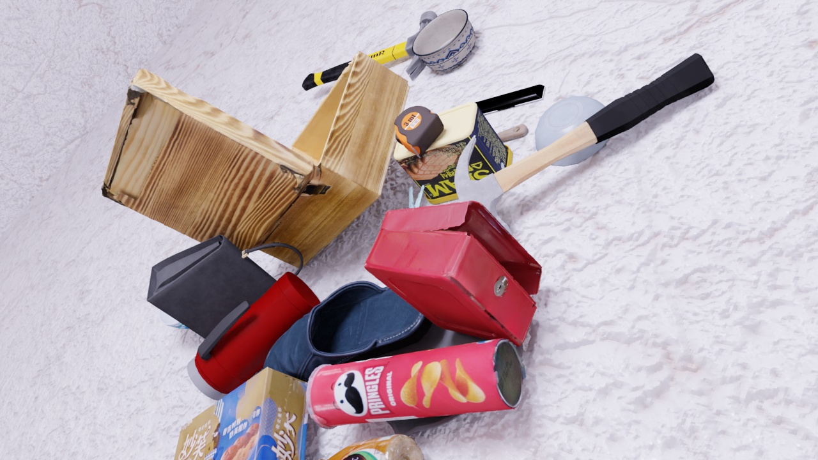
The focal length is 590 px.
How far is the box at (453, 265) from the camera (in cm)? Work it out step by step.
Opposite edges: (374, 242), (536, 309)
True size across the line of sight ≈ 18.4 cm
Apparent size = √((536 - 374)² + (309 - 242)²) = 175 px
Distance from the camera = focal length · true size / apparent size = 590 · 18.4 / 175 = 62.0 cm
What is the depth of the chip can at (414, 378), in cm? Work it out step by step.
Opposite edges: (306, 396), (524, 374)
True size across the line of sight ≈ 23.1 cm
Apparent size = √((524 - 306)² + (396 - 374)²) = 219 px
Distance from the camera = focal length · true size / apparent size = 590 · 23.1 / 219 = 62.2 cm
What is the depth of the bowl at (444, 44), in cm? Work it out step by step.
Opposite edges: (416, 55), (466, 12)
True size across the line of sight ≈ 11.9 cm
Apparent size = √((466 - 416)² + (55 - 12)²) = 66 px
Distance from the camera = focal length · true size / apparent size = 590 · 11.9 / 66 = 106.4 cm
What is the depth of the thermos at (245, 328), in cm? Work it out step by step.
Opposite edges: (300, 279), (199, 390)
True size across the line of sight ≈ 21.9 cm
Apparent size = √((300 - 199)² + (390 - 279)²) = 150 px
Distance from the camera = focal length · true size / apparent size = 590 · 21.9 / 150 = 86.1 cm
